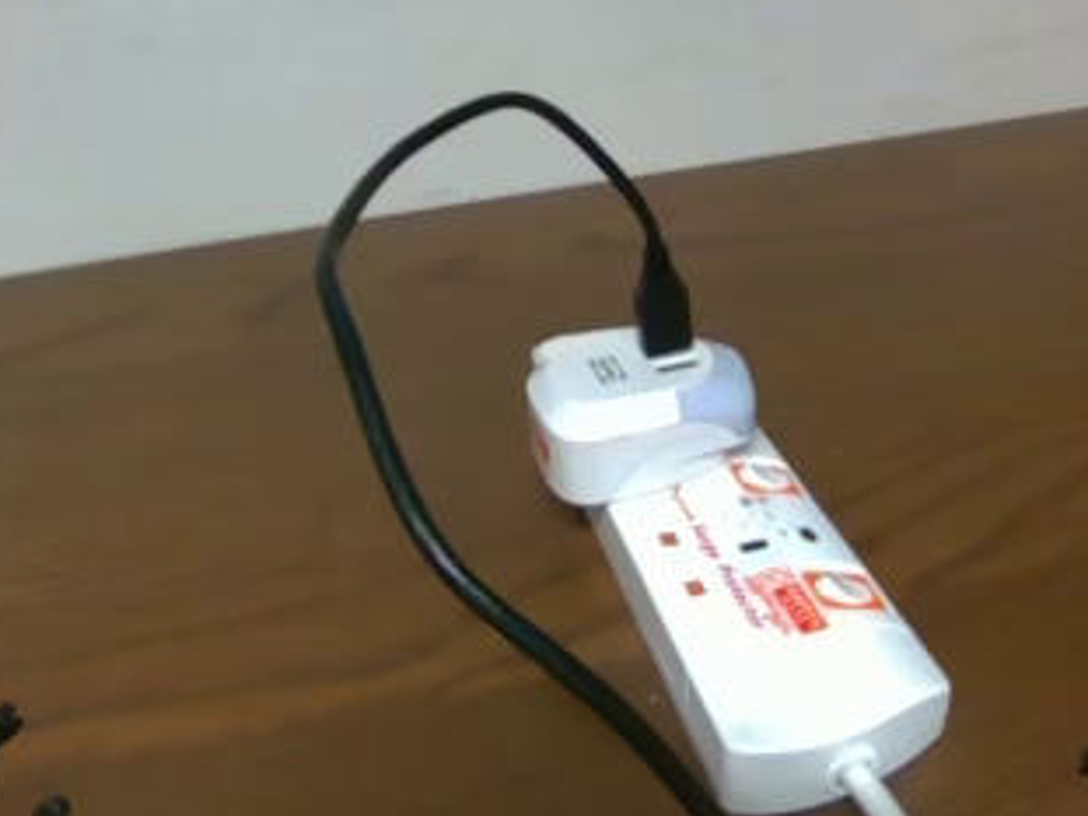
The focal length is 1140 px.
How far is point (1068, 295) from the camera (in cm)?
49.1
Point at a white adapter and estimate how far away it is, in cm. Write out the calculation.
Pixel: (641, 418)
Edge pixels: (533, 432), (747, 378)
Size in the image = sqrt((747 - 533)**2 + (432 - 378)**2) = 221 px
Actual size ~ 6.8 cm
Distance = focal length * actual size / size in the image = 1140 * 6.8 / 221 = 35.1 cm
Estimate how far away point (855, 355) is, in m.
0.462
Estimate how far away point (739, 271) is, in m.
0.534
